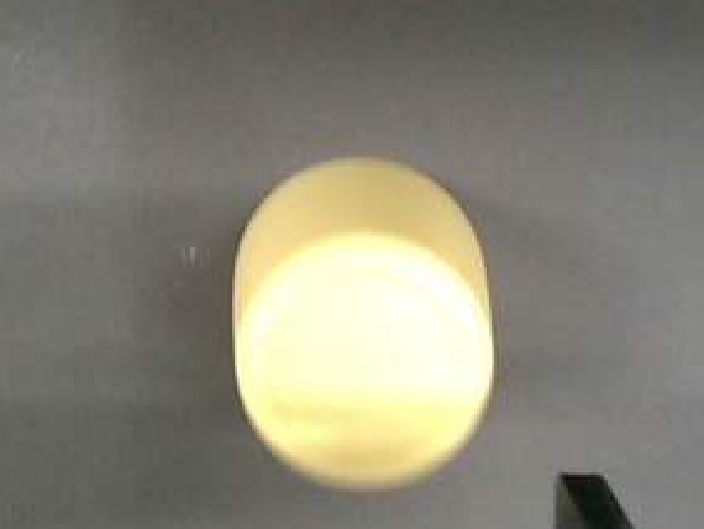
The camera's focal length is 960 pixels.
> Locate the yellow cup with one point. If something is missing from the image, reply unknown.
361,325
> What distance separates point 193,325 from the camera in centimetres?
About 29.6 cm from the camera.
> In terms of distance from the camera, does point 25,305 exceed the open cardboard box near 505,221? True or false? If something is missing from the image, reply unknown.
unknown
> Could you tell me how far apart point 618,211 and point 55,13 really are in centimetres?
Close to 18.0 cm.
